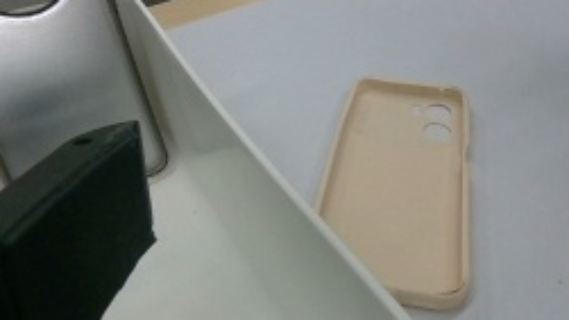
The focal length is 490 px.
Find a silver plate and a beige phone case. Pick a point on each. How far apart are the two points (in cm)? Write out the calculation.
Silver plate: at (44, 60), depth ≈ 25.3 cm
Beige phone case: at (391, 203), depth ≈ 28.4 cm
Gap in the image plane ≈ 19.9 cm
Depth gap = 28.4 - 25.3 = 3.1 cm
Straight-line distance = √(gap in the image plane² + depth gap²) = √(19.9² + 3.1²) = 20.1 cm
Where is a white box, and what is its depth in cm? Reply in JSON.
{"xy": [248, 300], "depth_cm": 23.1}
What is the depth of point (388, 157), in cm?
31.4
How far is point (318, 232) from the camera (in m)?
0.15
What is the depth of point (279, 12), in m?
0.47
